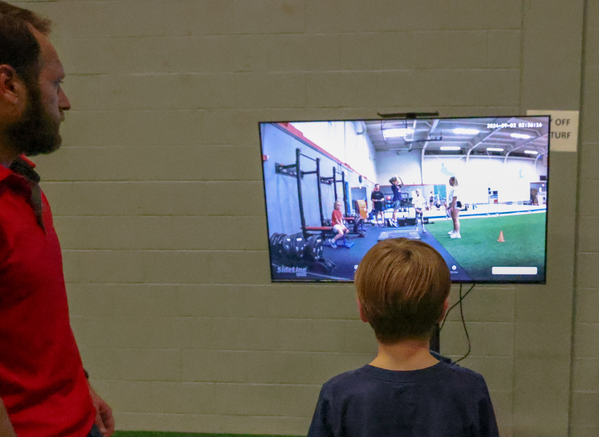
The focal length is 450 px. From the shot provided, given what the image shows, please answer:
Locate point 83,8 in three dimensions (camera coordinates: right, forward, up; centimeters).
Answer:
(-115, 241, 112)

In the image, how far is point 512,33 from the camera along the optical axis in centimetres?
221

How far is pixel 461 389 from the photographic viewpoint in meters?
1.06

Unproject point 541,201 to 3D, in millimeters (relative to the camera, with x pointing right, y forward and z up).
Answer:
(1005, 1882, 69)

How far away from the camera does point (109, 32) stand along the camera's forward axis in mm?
2412

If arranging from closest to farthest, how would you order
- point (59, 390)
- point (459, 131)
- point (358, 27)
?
1. point (59, 390)
2. point (459, 131)
3. point (358, 27)

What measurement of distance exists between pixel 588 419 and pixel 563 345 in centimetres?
44

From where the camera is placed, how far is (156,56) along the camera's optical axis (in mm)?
2404

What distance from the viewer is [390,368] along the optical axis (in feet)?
3.55

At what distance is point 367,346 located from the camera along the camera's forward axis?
96.8 inches

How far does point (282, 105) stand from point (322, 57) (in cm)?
32

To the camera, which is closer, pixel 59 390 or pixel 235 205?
pixel 59 390

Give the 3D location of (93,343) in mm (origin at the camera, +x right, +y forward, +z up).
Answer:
(-1186, 2609, -723)

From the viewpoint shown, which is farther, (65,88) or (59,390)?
(65,88)

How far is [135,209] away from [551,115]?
221 cm

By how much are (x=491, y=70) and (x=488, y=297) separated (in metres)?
1.16

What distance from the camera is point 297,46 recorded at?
233cm

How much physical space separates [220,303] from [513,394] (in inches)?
64.9

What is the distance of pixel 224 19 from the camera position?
2344mm

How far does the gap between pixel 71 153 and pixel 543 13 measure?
8.31 ft

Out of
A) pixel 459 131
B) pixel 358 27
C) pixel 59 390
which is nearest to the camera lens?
pixel 59 390

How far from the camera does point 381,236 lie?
6.22 feet

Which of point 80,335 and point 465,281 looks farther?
point 80,335
